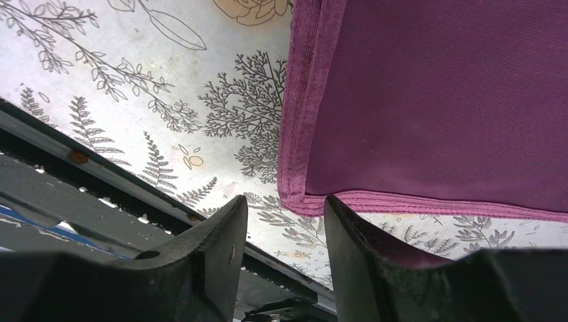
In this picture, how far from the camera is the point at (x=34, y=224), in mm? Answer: 195mm
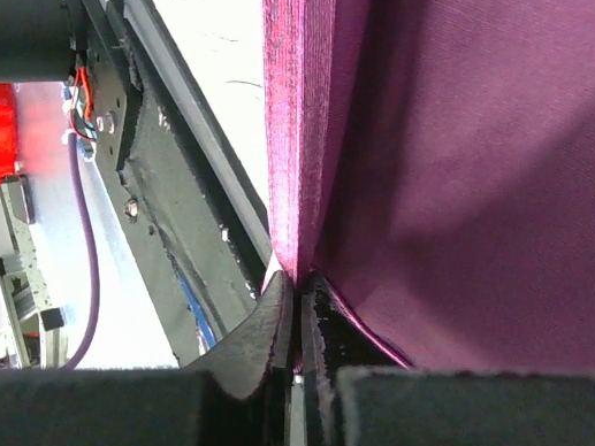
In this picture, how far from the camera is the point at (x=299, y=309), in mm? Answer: 118mm
